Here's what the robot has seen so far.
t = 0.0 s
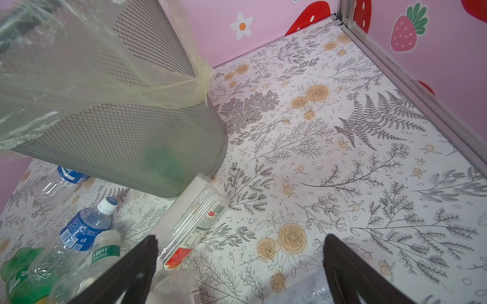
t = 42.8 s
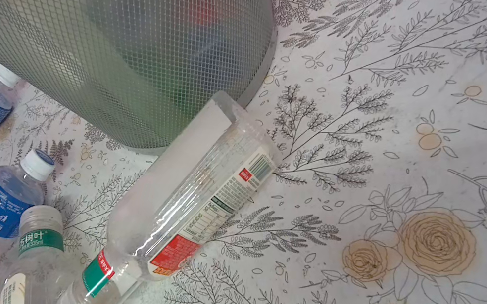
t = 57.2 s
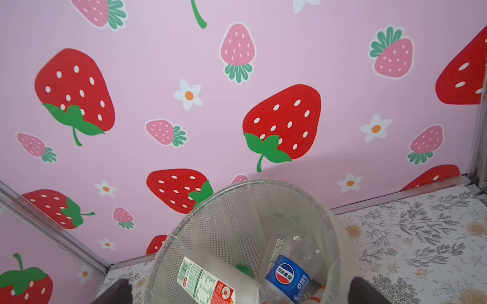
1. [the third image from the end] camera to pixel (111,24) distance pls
12.2 cm
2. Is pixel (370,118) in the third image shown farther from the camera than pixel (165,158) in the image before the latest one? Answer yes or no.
yes
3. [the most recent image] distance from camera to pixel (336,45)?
41.7 cm
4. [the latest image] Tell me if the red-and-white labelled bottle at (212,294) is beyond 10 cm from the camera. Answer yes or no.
yes
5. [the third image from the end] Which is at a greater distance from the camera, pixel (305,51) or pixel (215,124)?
pixel (305,51)
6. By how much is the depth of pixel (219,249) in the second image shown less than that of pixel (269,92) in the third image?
20.4 cm
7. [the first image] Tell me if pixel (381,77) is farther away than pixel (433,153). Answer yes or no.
yes
